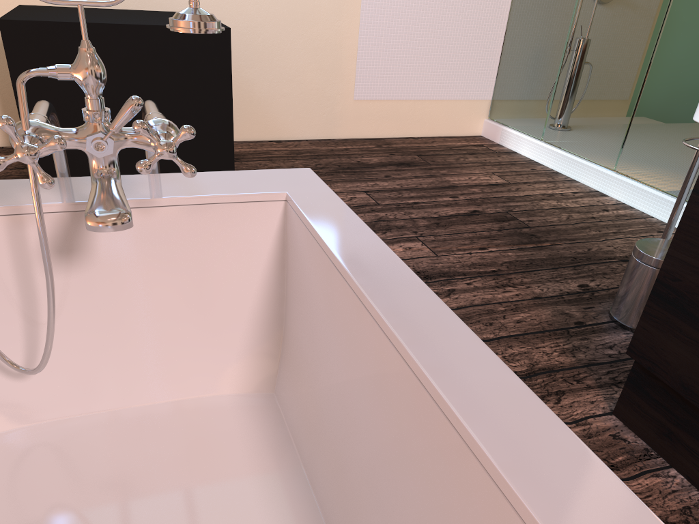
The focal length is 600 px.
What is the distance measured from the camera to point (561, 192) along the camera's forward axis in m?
3.40

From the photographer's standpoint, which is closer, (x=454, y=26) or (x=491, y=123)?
(x=454, y=26)

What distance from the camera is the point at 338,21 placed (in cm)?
381

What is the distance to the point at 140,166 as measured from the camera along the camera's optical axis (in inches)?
30.0

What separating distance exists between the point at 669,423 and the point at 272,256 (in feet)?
3.49

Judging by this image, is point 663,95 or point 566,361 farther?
point 663,95

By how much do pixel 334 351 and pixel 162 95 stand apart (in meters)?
2.10

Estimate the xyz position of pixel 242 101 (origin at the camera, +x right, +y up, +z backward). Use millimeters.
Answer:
(-678, 1173, -3838)

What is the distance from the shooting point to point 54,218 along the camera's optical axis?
38.4 inches

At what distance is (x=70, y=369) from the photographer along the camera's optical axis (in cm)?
106

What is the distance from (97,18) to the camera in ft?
8.42

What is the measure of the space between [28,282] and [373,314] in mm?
614

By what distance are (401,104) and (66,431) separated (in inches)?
142

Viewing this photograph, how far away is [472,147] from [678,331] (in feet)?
9.88

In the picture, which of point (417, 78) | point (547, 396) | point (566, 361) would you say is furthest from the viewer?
point (417, 78)

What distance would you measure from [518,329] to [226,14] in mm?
2669

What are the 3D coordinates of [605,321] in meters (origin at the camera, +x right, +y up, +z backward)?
(0.89, -0.12, -2.11)

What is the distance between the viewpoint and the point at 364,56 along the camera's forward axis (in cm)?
396

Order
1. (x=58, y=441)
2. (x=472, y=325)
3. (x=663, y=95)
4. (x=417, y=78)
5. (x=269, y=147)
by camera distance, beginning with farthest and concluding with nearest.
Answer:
(x=417, y=78), (x=269, y=147), (x=663, y=95), (x=472, y=325), (x=58, y=441)

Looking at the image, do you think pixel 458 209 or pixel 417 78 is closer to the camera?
pixel 458 209

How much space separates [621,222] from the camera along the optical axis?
3.02 metres

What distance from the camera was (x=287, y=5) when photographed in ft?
12.0

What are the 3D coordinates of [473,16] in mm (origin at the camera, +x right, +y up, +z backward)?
(834, 1820, -4073)
